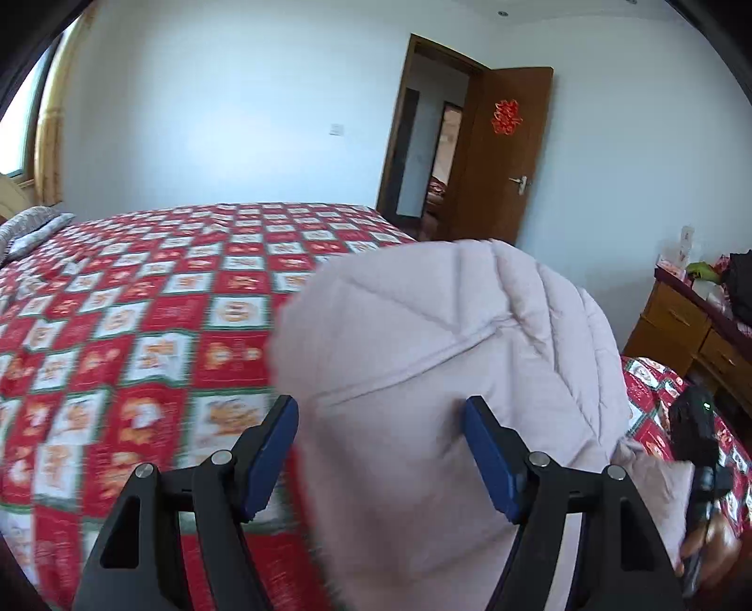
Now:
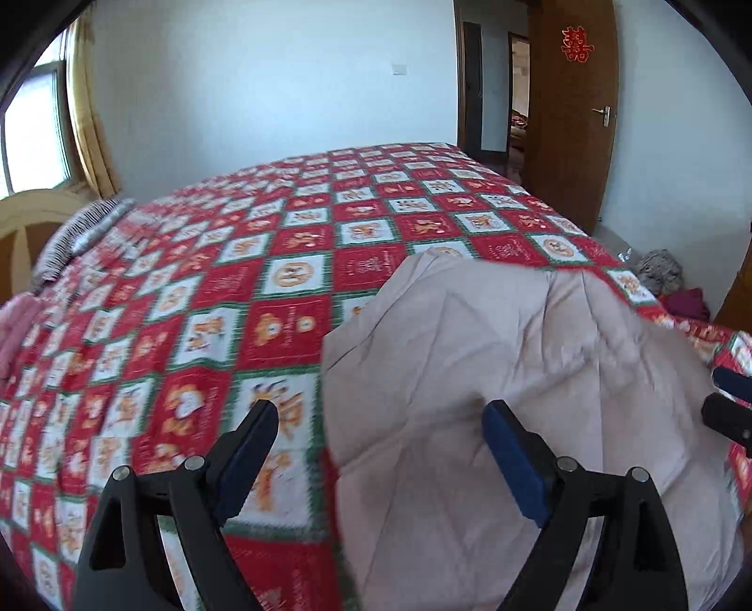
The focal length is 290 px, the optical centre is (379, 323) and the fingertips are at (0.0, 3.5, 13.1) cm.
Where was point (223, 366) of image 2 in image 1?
[178, 384]
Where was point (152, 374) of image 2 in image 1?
[105, 387]
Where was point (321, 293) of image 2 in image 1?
[264, 329]
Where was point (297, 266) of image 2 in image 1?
[239, 305]
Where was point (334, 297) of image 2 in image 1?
[276, 333]
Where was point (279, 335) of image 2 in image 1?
[229, 361]
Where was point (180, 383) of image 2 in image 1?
[135, 396]
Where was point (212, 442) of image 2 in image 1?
[174, 449]
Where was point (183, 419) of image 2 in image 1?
[140, 429]
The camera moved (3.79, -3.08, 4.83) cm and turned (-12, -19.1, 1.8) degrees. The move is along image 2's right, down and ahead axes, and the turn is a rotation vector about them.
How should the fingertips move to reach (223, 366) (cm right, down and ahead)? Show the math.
In image 1: (178, 384)
Lens distortion: too large to triangulate
Estimated depth: about 24.3 cm
Right of the camera: about -14.8 cm
Down from the camera: about 4.1 cm
Offset = (right, down, depth) - fingertips = (-14.8, 4.1, 24.3) - (0.0, 3.5, 13.1) = (-14.8, 0.6, 11.2) cm
Would the fingertips close on that exact spot? no
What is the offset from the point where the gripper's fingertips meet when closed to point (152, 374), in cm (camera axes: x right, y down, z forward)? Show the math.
In image 1: (105, 387)
Lens distortion: too large to triangulate
Estimated depth: about 23.6 cm
Right of the camera: about -24.3 cm
Down from the camera: about 5.5 cm
Offset = (right, down, depth) - fingertips = (-24.3, 5.5, 23.6) - (0.0, 3.5, 13.1) = (-24.3, 2.0, 10.5) cm
Would the fingertips close on that exact spot? no
